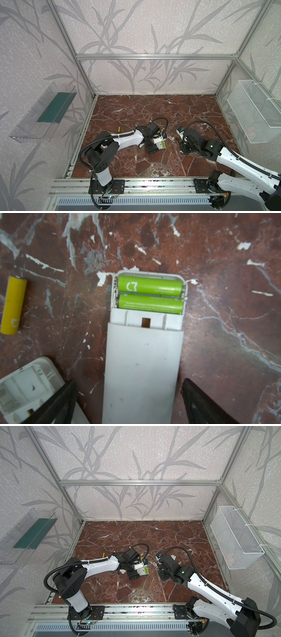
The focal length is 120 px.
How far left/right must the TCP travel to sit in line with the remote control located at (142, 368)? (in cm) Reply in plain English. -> Laterally, the remote control located at (142, 368) lies away from the gripper tips by 0.9 centimeters to the right.
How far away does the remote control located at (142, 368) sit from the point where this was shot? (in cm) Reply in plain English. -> The remote control located at (142, 368) is at a depth of 8.2 centimeters.
